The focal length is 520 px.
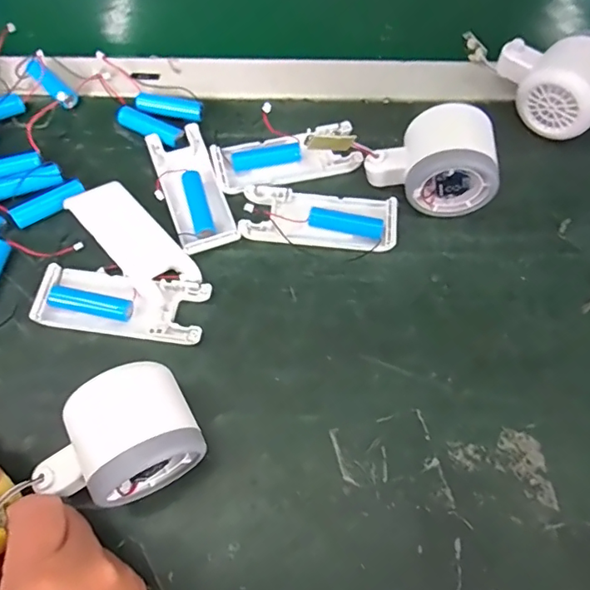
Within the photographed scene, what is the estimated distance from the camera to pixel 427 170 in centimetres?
32.8

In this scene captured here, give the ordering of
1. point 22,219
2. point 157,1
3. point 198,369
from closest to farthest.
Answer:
point 198,369 < point 22,219 < point 157,1

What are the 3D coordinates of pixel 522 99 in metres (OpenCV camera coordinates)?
(0.169, -0.145, 0.384)

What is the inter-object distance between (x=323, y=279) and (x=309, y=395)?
79 mm

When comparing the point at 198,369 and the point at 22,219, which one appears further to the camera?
the point at 22,219

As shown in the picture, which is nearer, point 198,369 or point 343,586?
point 343,586

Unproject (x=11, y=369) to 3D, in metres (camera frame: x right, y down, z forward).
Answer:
(-0.172, 0.045, 0.314)

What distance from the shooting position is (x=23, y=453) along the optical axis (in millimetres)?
291

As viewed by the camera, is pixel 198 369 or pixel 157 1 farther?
pixel 157 1

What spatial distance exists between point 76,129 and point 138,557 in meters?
0.302

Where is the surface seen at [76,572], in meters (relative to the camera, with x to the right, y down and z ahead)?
(-0.091, 0.115, 0.214)

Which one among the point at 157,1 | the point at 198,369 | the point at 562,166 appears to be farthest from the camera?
the point at 157,1

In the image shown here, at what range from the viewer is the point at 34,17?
592 millimetres

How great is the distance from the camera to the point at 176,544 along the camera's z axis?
10.85 inches

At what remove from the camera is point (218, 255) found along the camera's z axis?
35.0 centimetres

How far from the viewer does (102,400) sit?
0.262 metres

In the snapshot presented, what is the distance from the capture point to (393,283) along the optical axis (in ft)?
1.130

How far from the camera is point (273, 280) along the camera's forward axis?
0.341 metres

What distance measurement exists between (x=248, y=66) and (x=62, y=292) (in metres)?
0.231

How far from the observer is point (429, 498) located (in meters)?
0.286

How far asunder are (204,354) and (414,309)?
0.452 ft

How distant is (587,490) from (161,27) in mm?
693

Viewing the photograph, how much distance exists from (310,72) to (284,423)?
0.279 m
